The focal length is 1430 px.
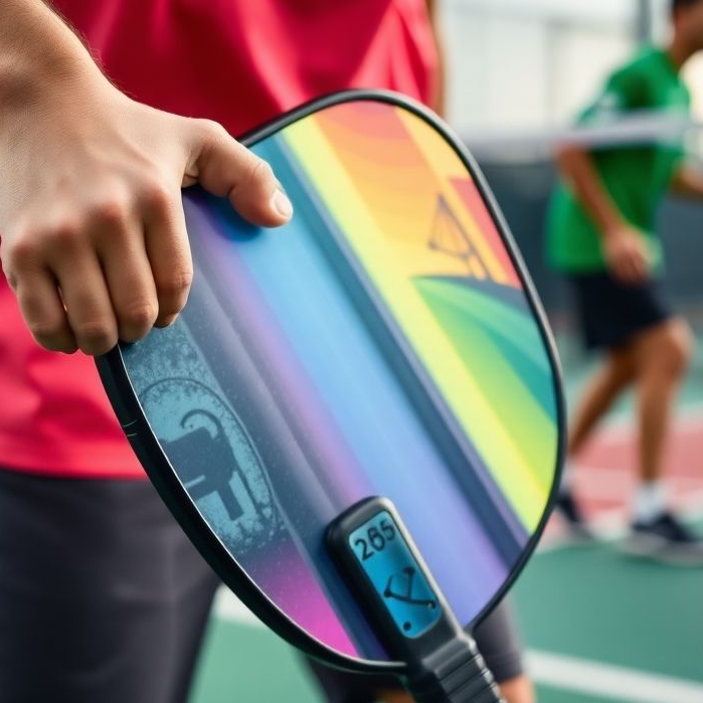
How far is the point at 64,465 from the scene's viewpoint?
1.49 meters

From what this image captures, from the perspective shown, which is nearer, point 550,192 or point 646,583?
point 646,583

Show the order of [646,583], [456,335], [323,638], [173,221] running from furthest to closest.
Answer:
[646,583]
[456,335]
[323,638]
[173,221]

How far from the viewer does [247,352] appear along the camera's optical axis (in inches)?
43.5

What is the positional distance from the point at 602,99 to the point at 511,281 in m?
4.13

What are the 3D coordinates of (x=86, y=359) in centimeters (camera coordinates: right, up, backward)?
(-28, -1, -152)

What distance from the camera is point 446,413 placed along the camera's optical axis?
125 centimetres

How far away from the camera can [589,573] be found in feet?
15.5

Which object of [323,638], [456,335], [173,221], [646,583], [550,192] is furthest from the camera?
[550,192]

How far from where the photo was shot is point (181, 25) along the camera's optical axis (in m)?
1.50

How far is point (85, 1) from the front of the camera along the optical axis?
148 cm

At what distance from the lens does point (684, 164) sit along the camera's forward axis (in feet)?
18.4

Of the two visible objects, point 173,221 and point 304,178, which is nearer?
point 173,221

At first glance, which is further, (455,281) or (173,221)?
(455,281)

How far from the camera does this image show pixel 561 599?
436cm

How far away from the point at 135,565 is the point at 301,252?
0.46 m

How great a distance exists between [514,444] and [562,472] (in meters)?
0.06

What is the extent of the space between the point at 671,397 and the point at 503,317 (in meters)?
3.83

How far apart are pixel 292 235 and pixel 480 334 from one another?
0.22m

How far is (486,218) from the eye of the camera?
1362mm

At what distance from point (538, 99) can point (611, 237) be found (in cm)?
1130

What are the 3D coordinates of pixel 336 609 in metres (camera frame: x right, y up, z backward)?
(-0.01, -0.20, -1.07)

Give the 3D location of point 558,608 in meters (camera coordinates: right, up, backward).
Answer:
(0.62, -0.77, -4.25)
